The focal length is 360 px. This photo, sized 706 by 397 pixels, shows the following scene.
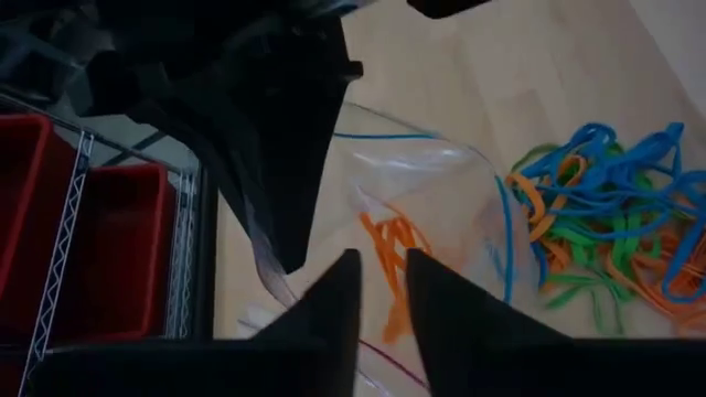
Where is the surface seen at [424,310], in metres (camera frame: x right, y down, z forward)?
(0.017, 0.026, 0.087)

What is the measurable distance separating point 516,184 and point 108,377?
267 millimetres

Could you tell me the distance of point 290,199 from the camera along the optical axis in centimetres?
12.9

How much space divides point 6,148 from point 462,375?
1.317 metres

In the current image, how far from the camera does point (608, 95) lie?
276 mm

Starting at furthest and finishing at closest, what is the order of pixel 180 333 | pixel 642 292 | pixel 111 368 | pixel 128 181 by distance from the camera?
pixel 128 181, pixel 180 333, pixel 642 292, pixel 111 368

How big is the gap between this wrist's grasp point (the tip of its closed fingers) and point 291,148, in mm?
52

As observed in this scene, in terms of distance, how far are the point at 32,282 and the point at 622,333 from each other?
111.0 cm

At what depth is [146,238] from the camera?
1.198 metres

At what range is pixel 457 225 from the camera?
0.986 feet

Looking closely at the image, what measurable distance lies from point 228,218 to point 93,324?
874 mm

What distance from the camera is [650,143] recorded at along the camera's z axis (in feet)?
0.789

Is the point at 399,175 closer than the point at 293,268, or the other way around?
the point at 293,268

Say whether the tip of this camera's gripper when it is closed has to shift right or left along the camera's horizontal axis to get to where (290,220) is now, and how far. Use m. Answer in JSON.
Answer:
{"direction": "left", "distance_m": 0.034}

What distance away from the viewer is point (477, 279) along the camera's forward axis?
0.283 m

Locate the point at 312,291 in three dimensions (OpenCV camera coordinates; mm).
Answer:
(-9, 19, 76)

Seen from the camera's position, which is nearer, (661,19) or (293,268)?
(293,268)

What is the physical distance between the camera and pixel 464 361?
0.065 metres

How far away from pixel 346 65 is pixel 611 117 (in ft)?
0.820

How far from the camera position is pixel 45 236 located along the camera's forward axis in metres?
0.874

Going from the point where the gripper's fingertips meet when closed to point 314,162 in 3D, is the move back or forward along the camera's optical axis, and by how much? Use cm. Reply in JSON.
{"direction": "forward", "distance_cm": 2.3}

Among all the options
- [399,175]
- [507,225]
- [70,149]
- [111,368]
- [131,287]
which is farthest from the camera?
[131,287]

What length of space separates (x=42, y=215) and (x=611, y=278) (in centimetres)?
113.9

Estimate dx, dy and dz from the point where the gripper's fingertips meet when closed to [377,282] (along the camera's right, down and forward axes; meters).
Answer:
(0.010, 0.054, 0.214)

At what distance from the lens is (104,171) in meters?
1.153

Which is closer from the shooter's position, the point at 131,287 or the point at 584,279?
the point at 584,279

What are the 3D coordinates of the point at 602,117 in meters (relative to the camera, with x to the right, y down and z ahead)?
(0.191, -0.065, 0.274)
